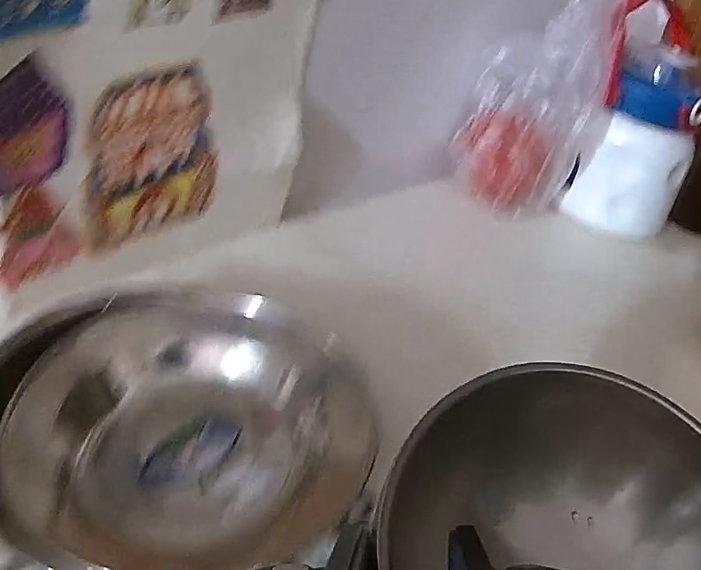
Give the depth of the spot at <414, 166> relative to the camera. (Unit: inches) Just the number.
20.4
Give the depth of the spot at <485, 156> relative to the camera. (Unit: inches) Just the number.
19.1
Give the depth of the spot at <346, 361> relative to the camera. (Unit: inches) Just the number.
11.4
